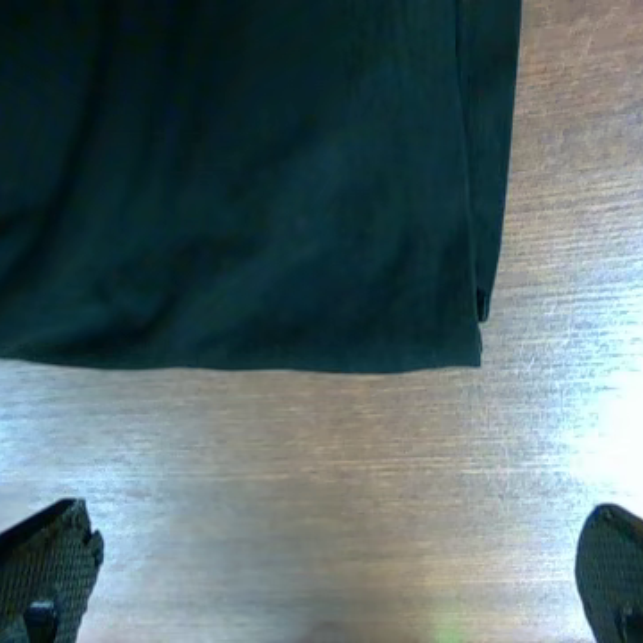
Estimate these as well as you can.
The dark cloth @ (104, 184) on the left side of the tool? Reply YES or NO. YES
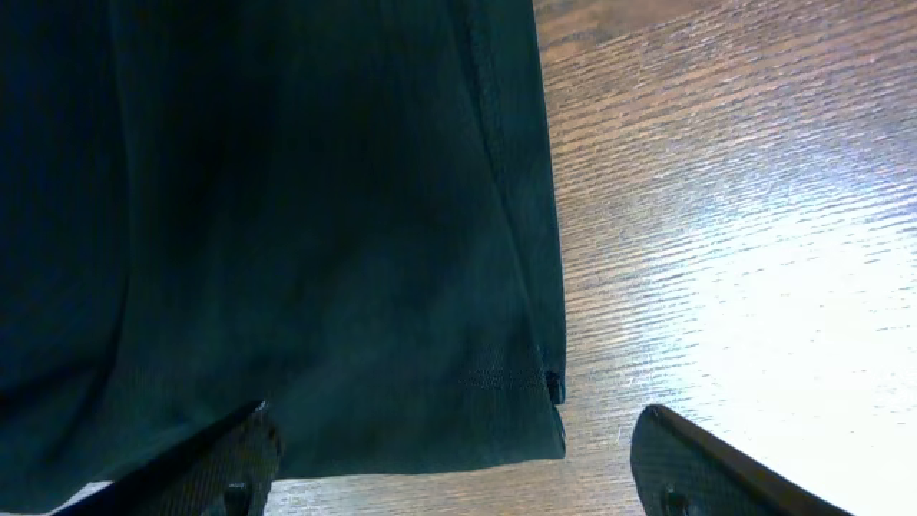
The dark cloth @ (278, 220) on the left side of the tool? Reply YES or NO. YES
